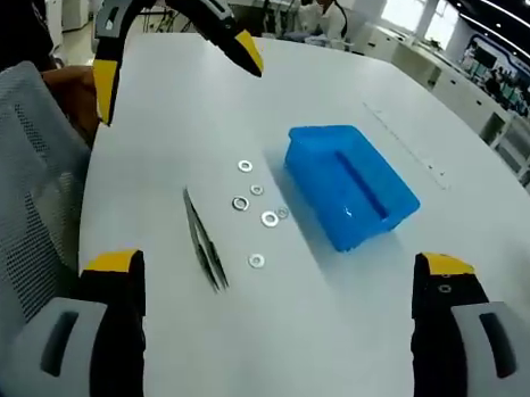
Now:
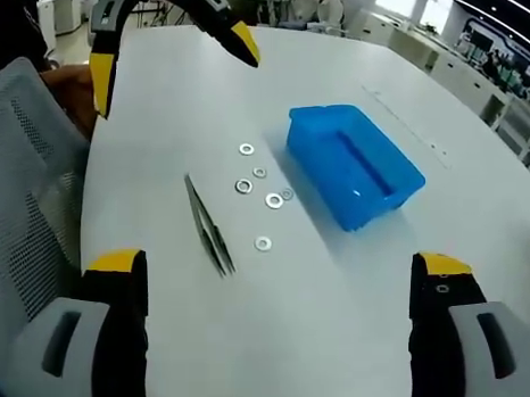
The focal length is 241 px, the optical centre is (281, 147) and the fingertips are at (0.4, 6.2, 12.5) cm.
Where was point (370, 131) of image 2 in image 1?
[368, 152]
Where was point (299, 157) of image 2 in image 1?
[297, 176]
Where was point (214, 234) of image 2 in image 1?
[210, 249]
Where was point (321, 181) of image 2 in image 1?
[317, 201]
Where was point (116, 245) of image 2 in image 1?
[114, 247]
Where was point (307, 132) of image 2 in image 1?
[306, 152]
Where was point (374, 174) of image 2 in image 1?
[371, 196]
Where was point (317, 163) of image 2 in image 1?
[314, 183]
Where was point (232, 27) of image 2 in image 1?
[236, 37]
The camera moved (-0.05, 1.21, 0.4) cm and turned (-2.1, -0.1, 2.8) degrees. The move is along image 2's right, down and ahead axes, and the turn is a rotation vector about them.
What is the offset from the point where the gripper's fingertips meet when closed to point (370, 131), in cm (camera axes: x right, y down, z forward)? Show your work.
Match in image 1: (368, 152)
Lens distortion: small
Without the rotation = (368, 152) rotated by (2.1, 0.1, -2.8) degrees = (368, 139)
Parallax in y = 139 - 131 = 8 px, too small to triangulate
Estimated depth ≈ 33.7 cm
Right of the camera ≈ 13.1 cm
Down from the camera ≈ -2.4 cm
From the fingertips = (right, down, depth) - fingertips = (13.1, -2.4, 33.7) - (0.4, 6.2, 12.5) = (12.7, -8.6, 21.2) cm
Would closing now pinch that exact spot? no
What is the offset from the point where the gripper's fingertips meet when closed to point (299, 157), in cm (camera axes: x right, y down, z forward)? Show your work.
Match in image 1: (297, 176)
Lens distortion: small
Without the rotation = (297, 176) rotated by (2.1, 0.1, -2.8) degrees = (299, 166)
Parallax in y = 166 - 157 = 9 px, too small to triangulate
Estimated depth ≈ 31.1 cm
Right of the camera = (x - centre x) * depth / focal length = (299 - 281) * 31.1 / 241 = 2.3 cm
Down from the camera = (y - centre y) * depth / focal length = (157 - 147) * 31.1 / 241 = 1.3 cm
From the fingertips = (right, down, depth) - fingertips = (2.3, 1.3, 31.1) - (0.4, 6.2, 12.5) = (1.9, -4.9, 18.6) cm
Would closing now pinch that exact spot? no
